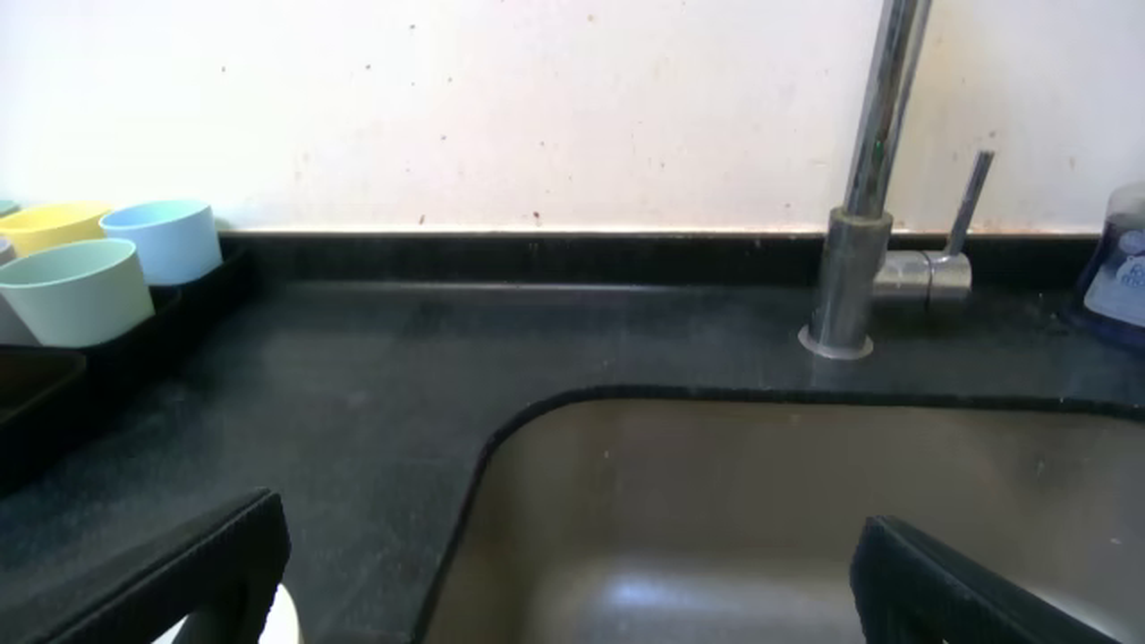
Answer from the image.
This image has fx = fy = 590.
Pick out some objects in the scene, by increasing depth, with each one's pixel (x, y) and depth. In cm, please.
1. black tray: [45, 398], 32.3 cm
2. light green cup: [77, 294], 35.7 cm
3. metal faucet: [857, 269], 36.4 cm
4. stainless steel sink: [602, 521], 38.6 cm
5. dark blue soap bottle: [1108, 301], 40.6 cm
6. yellow cup: [33, 229], 43.4 cm
7. light blue cup: [176, 242], 44.4 cm

